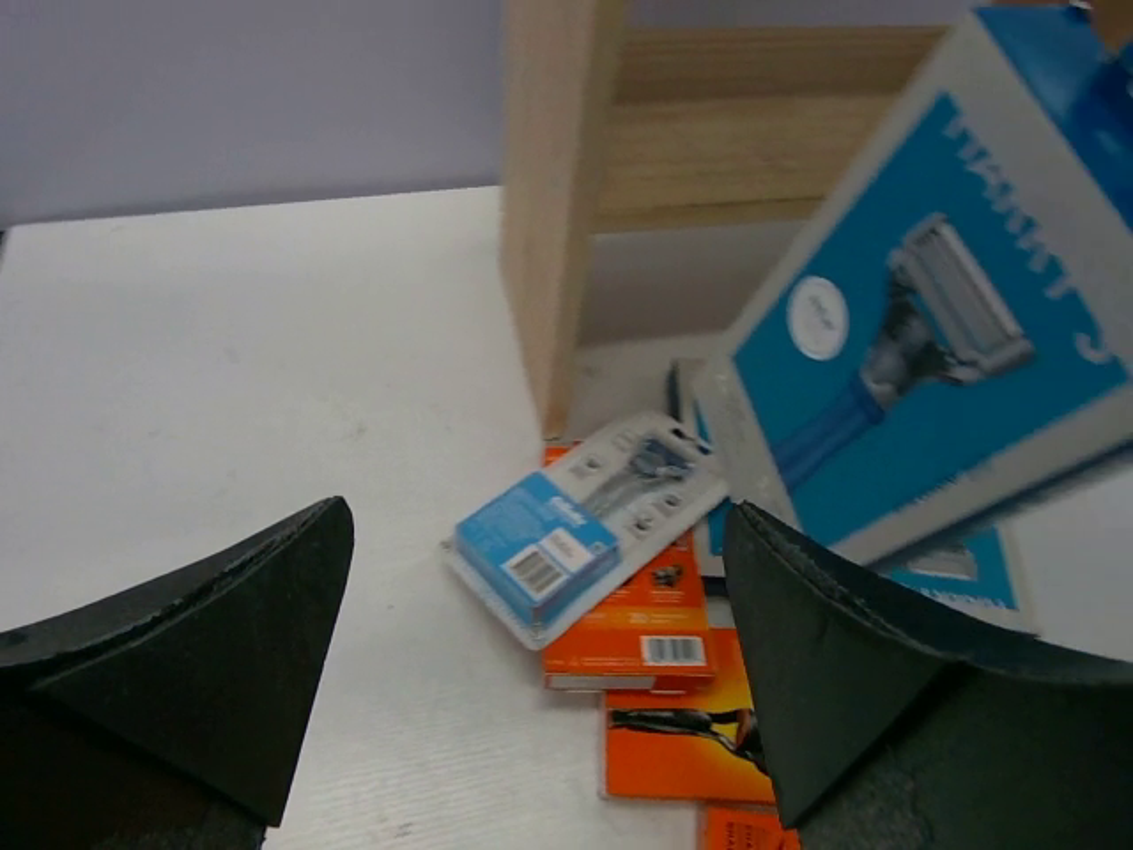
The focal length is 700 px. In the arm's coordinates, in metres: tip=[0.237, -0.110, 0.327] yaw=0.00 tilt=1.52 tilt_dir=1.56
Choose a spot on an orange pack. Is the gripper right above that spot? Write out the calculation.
Orange pack: pixel (643, 638)
Going straight down, the gripper lands at: (505, 782)
Error right in the picture ≈ 0.075 m
Error up in the picture ≈ 0.069 m
Picture right, in the arm's axes = (cos(yaw), sin(yaw)) = (cos(0.00), sin(0.00)) = (1.000, 0.000)
Picture up, in the arm's axes = (-sin(yaw), cos(yaw)) = (0.000, 1.000)
Move = error right · picture right + error up · picture up = 0.075 · (1.000, 0.000) + 0.069 · (0.000, 1.000) = (0.075, 0.069) m
Target = tip + move = (0.237, -0.110) + (0.075, 0.069) = (0.312, -0.041) m
Length of the move = √(0.075² + 0.069²) = 0.102 m
Lined up (within 0.02 m)? 0.102 ≥ 0.02, so no
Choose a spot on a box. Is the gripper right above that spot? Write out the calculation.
Box: pixel (923, 376)
Going straight down, the gripper lands at: (505, 782)
Error right in the picture ≈ 0.125 m
Error up in the picture ≈ 0.075 m
Picture right, in the arm's axes = (cos(yaw), sin(yaw)) = (cos(0.00), sin(0.00)) = (1.000, 0.000)
Picture up, in the arm's axes = (-sin(yaw), cos(yaw)) = (0.000, 1.000)
Move = error right · picture right + error up · picture up = 0.125 · (1.000, 0.000) + 0.075 · (0.000, 1.000) = (0.125, 0.075) m
Target = tip + move = (0.237, -0.110) + (0.125, 0.075) = (0.362, -0.035) m
Length of the move = √(0.125² + 0.075²) = 0.146 m
Lined up (within 0.02 m)? 0.146 ≥ 0.02, so no
